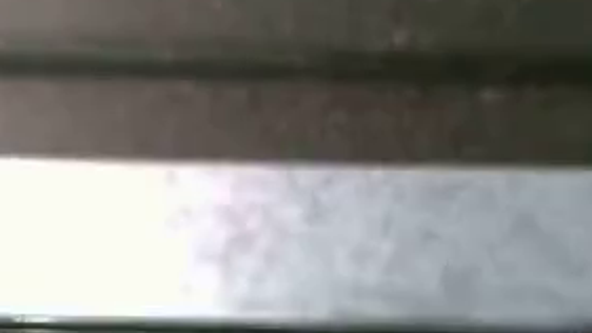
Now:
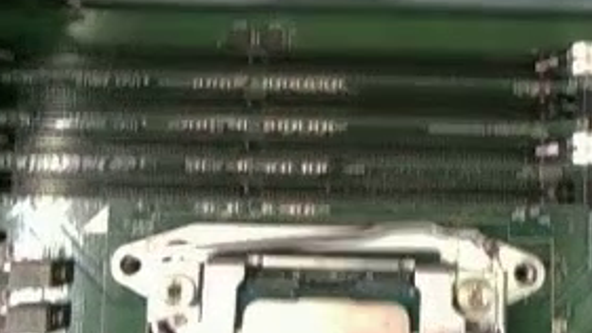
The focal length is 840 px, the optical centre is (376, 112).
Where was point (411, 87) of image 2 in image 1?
hidden
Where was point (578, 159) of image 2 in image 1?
out of view
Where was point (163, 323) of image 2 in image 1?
out of view
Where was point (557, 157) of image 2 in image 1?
out of view
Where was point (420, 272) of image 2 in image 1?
out of view
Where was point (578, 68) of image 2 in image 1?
out of view
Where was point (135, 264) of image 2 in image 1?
out of view
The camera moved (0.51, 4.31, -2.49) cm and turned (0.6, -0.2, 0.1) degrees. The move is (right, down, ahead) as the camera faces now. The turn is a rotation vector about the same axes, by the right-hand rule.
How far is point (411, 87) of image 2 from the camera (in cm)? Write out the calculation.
Same point in image 1: hidden, so can't triangulate
Estimated depth ≈ 20.4 cm
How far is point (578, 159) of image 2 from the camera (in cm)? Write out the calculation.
Same point in image 1: out of view, so can't triangulate
Estimated depth ≈ 18.7 cm
